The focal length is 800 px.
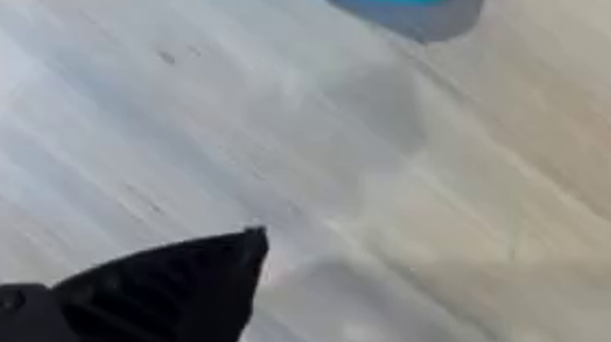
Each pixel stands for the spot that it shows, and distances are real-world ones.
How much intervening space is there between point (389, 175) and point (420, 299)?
2.65 inches

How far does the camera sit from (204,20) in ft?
1.390

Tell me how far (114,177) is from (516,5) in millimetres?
227

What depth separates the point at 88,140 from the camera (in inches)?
16.63

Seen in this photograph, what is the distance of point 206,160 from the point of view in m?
0.420

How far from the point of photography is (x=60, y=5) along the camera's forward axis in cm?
42.6

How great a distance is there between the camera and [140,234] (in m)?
0.419

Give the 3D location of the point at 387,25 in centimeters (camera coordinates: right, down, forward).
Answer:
(4.4, -7.7, 42.1)

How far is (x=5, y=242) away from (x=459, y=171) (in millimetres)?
229

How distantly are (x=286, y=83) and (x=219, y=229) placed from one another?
0.082 metres

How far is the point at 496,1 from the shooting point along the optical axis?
1.379ft

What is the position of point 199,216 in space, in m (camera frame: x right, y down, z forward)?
(-0.052, 0.023, 0.419)

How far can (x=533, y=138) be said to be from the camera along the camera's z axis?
41.6 cm

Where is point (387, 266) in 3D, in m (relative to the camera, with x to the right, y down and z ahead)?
(0.043, 0.050, 0.415)

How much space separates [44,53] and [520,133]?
245mm

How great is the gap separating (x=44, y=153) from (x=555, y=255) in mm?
266

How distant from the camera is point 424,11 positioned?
42.1 cm

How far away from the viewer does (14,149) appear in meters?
0.423
